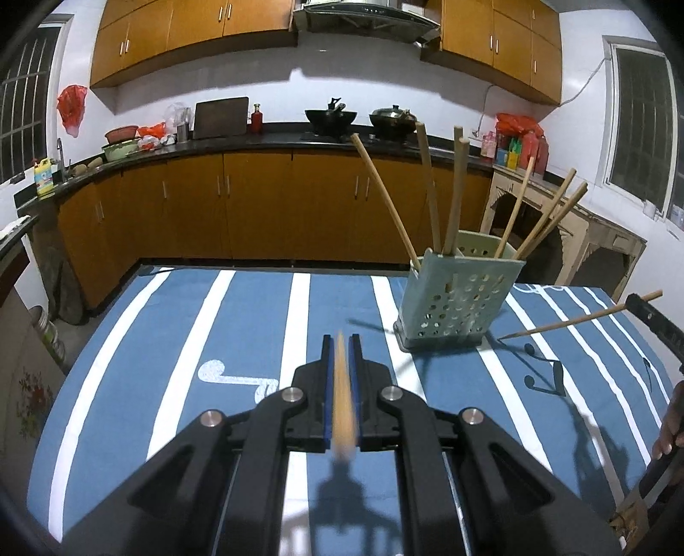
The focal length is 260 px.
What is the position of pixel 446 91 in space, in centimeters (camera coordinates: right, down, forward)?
(79.2, -140.4, 147.7)

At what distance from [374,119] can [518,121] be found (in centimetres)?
121.6

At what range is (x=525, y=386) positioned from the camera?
266mm

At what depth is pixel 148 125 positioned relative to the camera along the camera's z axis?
1.41 metres

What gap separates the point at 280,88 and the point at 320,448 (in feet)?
6.52

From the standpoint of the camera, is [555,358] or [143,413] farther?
[555,358]

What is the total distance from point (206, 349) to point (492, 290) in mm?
353

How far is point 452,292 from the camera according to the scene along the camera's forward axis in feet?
0.87

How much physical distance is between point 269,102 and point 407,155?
1054 mm

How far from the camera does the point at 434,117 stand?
1.60 metres

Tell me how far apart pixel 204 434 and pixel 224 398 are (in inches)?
8.44

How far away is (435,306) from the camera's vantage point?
279 mm

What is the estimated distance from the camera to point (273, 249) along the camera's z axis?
153.9 centimetres

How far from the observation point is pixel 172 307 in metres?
0.34

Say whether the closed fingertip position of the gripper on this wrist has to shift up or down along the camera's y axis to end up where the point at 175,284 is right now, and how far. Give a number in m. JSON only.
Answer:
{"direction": "up", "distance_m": 0.026}

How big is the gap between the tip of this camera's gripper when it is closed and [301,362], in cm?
17.9

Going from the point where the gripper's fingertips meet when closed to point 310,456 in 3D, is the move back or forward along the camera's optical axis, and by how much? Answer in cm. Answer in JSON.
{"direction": "forward", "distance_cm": 6.7}

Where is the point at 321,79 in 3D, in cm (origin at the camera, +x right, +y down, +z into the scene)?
(-13.5, -137.4, 142.8)

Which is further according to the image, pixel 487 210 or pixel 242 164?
pixel 487 210

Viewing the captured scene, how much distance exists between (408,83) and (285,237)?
142.1 centimetres

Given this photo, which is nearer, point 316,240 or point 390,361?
point 390,361

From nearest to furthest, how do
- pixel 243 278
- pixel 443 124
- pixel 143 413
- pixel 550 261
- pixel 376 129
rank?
pixel 143 413
pixel 243 278
pixel 550 261
pixel 376 129
pixel 443 124

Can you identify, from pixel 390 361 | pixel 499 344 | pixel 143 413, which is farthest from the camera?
pixel 499 344

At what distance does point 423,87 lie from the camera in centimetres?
147.1

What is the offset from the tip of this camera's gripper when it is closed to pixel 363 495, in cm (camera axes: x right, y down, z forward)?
(1.9, 15.2, 3.8)

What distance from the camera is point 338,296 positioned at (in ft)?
1.32

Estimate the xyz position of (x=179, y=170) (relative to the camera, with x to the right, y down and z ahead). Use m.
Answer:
(-0.917, -0.617, 1.189)
